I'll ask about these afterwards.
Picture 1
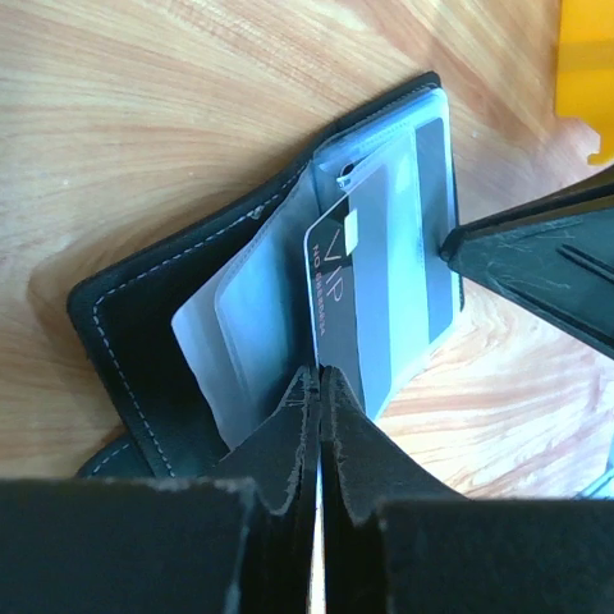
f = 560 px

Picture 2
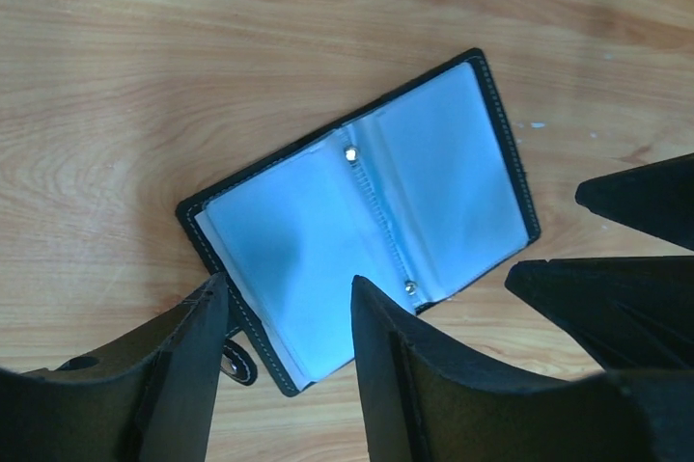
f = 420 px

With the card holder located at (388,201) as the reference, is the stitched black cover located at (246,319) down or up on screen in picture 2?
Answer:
Down
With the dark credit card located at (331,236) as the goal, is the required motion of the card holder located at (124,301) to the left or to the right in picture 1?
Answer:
Right
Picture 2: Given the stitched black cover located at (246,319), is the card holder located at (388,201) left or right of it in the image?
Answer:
Right
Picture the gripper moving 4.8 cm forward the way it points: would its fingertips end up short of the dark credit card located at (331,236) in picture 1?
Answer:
No
